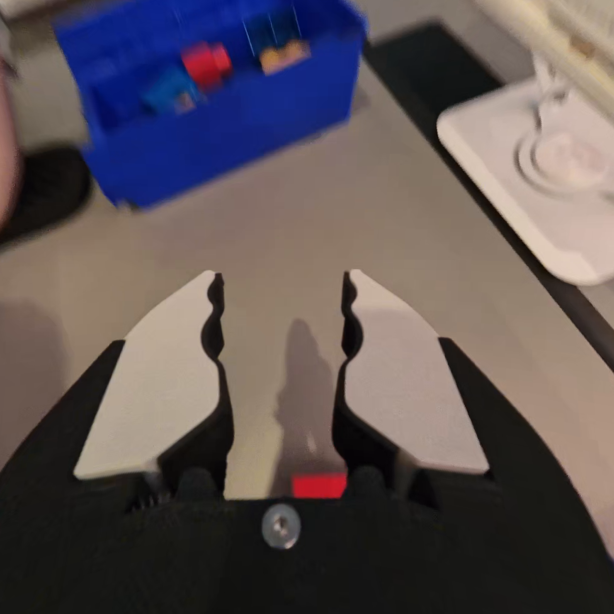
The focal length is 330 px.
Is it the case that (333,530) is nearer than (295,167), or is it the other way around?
(333,530)

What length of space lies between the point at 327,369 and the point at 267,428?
7.0cm

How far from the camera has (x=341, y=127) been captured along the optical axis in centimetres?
39.0

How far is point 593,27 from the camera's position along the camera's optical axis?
20.3 cm

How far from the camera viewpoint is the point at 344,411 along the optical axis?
7.4 cm

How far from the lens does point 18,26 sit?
1.869 m

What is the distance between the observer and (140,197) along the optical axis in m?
0.345

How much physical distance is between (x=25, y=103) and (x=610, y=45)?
66.3 centimetres

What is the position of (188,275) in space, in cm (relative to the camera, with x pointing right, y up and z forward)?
(-12.4, 3.3, 33.7)

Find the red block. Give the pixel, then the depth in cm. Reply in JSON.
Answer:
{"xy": [319, 485], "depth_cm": 23.3}

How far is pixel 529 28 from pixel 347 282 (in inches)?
9.35

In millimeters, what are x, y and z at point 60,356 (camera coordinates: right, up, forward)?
(-245, -48, 316)

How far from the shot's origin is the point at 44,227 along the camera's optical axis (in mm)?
368

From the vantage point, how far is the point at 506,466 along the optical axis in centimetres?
6.6

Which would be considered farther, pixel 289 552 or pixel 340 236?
pixel 340 236

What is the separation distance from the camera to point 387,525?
5.3cm

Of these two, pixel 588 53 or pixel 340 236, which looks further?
pixel 340 236

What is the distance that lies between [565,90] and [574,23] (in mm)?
175
